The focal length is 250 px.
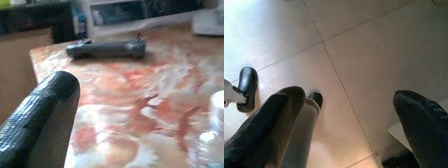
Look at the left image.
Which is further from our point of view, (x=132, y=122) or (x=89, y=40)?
(x=89, y=40)

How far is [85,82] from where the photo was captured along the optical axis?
0.527 metres

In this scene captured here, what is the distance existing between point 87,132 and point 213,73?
0.970ft

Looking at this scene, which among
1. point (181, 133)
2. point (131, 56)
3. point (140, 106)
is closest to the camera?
point (181, 133)

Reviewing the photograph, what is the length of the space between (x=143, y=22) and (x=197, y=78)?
0.601 m

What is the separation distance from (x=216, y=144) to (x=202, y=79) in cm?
35.8

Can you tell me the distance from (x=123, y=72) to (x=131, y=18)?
53.2 centimetres

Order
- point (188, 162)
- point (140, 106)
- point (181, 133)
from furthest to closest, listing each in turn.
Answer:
point (140, 106)
point (181, 133)
point (188, 162)

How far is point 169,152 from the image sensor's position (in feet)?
1.005

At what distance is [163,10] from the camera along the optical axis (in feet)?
3.519

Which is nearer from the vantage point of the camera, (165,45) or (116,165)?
(116,165)

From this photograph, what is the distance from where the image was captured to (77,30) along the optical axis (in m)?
1.078

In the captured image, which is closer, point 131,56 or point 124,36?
point 131,56

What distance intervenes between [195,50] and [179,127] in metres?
0.365

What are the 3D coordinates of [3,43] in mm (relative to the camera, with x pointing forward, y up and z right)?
(1009, 159, -414)

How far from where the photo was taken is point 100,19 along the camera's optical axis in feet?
3.269

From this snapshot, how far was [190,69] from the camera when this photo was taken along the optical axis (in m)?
0.535

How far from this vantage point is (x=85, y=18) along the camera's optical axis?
1.040 m

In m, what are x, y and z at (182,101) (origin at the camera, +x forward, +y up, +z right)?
(0.414, -0.029, 0.119)

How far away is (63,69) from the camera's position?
0.615 metres

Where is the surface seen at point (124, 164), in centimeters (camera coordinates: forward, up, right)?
(29.7, -9.4, 1.4)

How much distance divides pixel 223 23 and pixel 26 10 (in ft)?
2.381

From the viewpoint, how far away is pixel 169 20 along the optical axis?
1.064m
